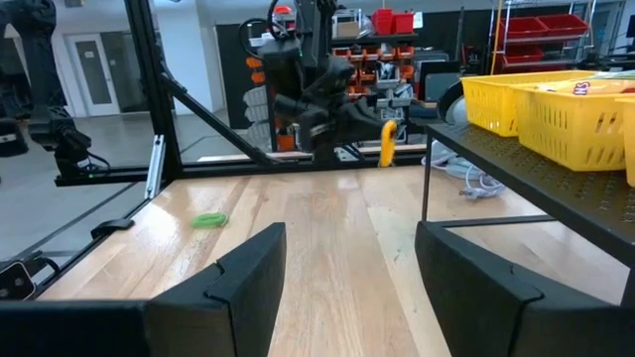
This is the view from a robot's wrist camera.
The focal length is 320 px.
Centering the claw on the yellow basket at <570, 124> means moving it 171 mm to the right and 13 mm up.
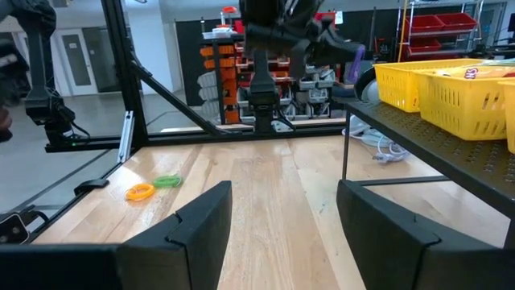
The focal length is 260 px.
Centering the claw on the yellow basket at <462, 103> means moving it 171 mm to the right and 11 mm up.
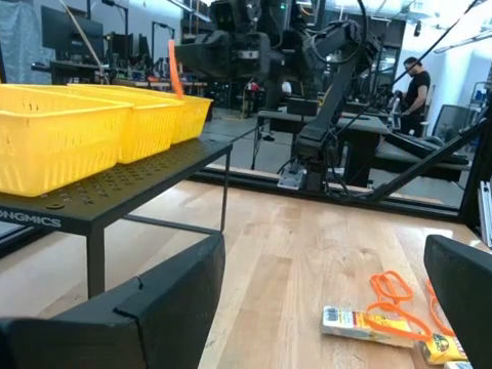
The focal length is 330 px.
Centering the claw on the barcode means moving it 27 mm to the right and 195 mm down.
